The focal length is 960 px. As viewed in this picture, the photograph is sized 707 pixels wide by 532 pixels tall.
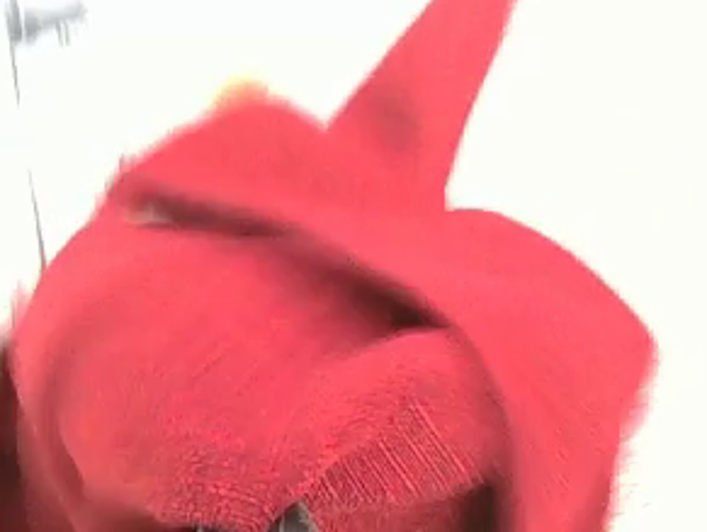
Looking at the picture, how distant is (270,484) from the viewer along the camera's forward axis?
12.5cm

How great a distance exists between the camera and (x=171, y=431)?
0.137 metres

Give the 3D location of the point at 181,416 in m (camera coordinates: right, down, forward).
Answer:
(-0.026, 0.022, 0.139)

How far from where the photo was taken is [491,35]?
1.269ft

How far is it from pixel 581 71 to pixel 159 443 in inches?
11.29

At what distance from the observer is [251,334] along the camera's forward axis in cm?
15.6

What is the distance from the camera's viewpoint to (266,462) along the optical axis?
5.01 inches

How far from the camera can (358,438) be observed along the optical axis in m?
0.137

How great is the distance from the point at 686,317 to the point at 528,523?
21.0 centimetres

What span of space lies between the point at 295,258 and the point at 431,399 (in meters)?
0.044

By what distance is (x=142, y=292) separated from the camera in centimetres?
16.5

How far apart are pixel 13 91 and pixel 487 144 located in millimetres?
226

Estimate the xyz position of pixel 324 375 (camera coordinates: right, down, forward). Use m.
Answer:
(-0.005, 0.017, 0.147)

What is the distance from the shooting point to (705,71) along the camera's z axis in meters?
0.363

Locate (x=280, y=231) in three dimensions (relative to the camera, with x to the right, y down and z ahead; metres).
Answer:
(-0.014, -0.006, 0.184)

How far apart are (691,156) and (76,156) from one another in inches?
10.10

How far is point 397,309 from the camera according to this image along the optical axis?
6.74 inches
